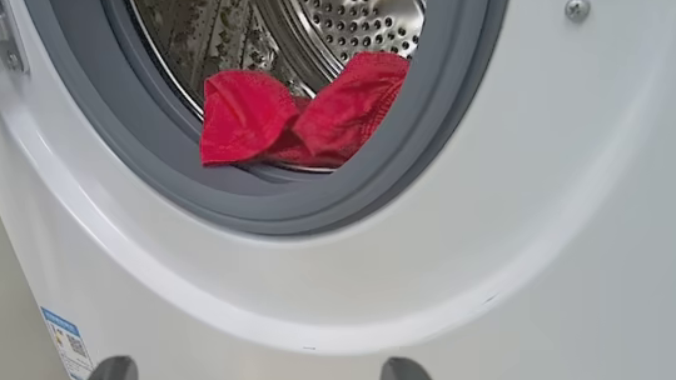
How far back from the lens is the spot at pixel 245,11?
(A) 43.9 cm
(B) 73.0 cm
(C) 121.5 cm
(B)
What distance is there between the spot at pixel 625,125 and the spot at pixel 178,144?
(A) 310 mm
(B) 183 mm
(A)
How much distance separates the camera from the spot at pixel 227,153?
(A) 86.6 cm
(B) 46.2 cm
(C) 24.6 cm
(B)
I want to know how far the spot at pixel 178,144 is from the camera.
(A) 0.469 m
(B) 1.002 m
(A)
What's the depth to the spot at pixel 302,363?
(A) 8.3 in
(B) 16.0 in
(B)
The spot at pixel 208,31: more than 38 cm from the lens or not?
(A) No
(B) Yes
(B)
